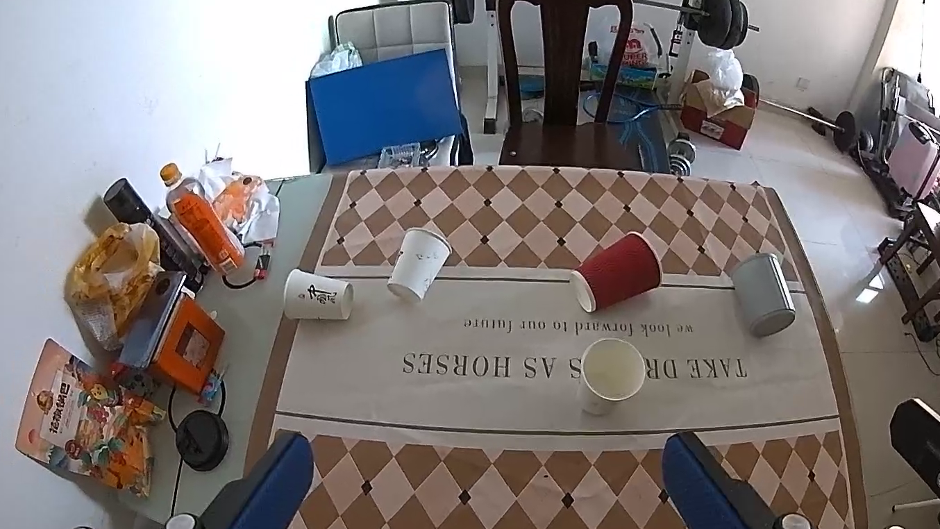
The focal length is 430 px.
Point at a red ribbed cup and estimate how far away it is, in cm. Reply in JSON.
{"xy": [616, 280], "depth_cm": 54.0}
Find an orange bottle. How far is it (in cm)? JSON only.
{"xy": [201, 219], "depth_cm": 54.2}
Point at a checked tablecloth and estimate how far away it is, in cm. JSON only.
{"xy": [482, 505], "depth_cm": 45.6}
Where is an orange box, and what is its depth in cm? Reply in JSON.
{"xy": [188, 345], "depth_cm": 50.5}
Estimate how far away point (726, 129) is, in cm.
184.1
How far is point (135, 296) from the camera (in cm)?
48.1
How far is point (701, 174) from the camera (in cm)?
177.3
